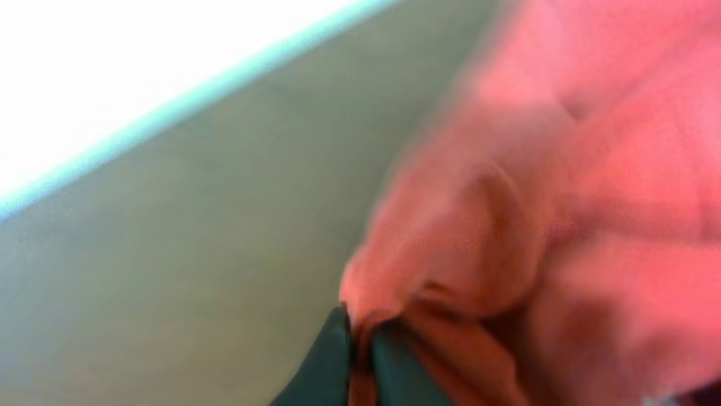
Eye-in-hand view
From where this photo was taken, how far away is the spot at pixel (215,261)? 264 millimeters.
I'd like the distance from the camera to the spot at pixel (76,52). 300 millimeters.
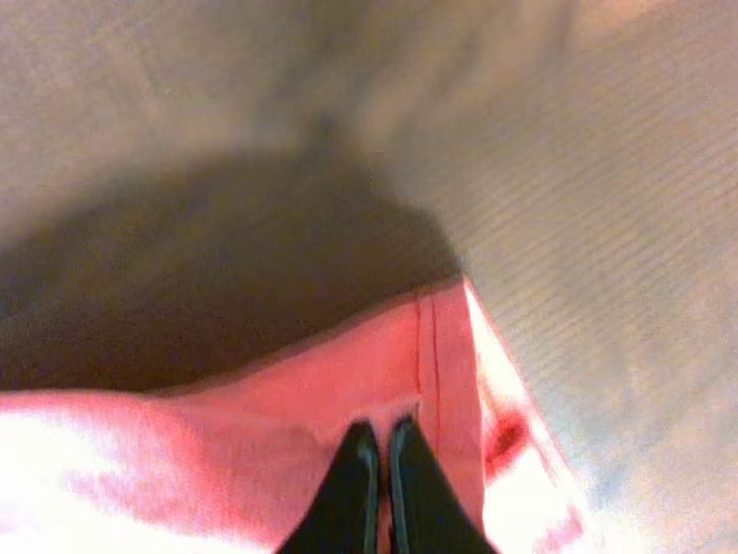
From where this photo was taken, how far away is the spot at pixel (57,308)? 203 millimeters.
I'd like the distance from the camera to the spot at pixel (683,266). 201 millimeters.
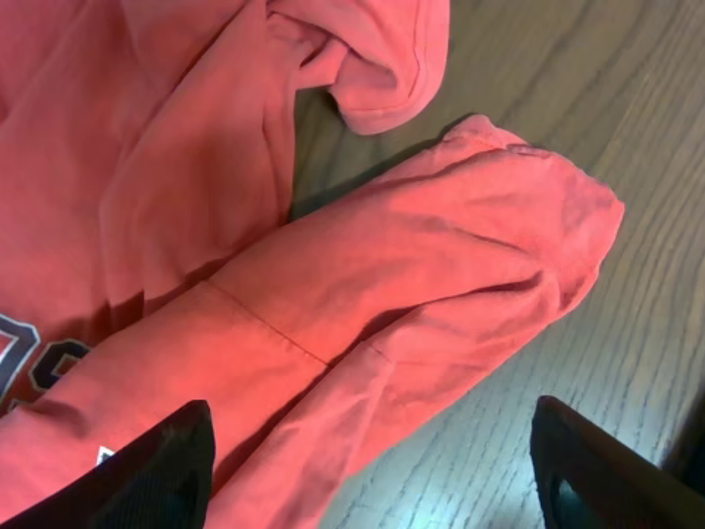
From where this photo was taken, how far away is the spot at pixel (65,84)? 261 millimeters.
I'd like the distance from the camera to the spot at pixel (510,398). 238 millimeters.
